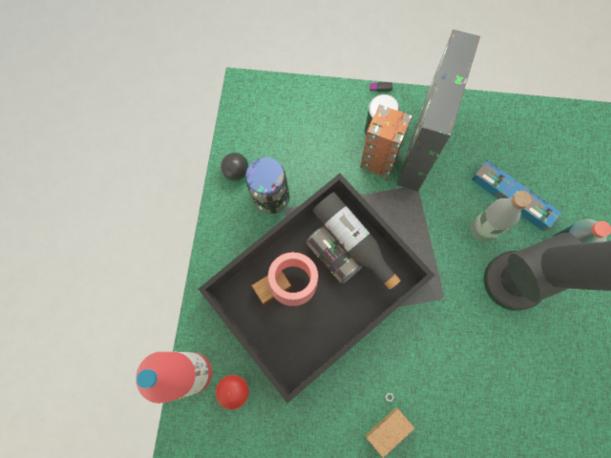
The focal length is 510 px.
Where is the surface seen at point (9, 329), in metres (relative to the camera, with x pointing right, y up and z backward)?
(-1.176, -0.400, -1.990)

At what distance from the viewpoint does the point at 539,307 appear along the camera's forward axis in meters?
1.13

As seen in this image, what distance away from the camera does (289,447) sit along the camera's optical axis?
1.07 meters

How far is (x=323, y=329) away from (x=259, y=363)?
166mm

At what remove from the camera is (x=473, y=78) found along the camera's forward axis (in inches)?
86.29

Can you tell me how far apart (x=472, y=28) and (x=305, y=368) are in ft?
5.86

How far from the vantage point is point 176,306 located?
78.50 inches

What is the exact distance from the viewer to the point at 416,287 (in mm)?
1073

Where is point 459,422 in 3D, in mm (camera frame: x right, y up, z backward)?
(319, -401, -1078)

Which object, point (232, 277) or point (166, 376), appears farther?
point (232, 277)

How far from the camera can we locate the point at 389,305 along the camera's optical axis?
113.7 centimetres

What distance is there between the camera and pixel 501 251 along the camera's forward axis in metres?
1.16

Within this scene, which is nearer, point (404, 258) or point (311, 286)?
point (311, 286)

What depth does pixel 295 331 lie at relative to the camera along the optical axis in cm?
112.9

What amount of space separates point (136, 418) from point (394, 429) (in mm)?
1219

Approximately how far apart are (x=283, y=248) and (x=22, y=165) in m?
1.56
